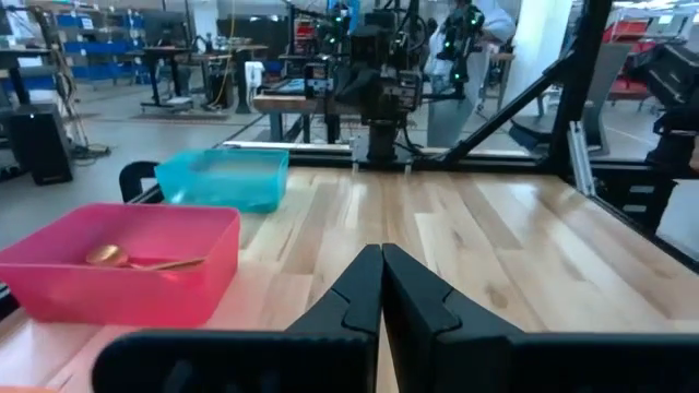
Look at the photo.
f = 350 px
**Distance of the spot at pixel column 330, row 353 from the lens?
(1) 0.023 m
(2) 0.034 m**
2

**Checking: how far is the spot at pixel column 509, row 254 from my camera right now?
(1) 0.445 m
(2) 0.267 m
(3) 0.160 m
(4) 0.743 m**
1

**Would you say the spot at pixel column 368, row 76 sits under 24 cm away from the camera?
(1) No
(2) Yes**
1

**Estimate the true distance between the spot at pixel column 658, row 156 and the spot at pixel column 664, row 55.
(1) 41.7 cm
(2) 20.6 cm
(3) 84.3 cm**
2

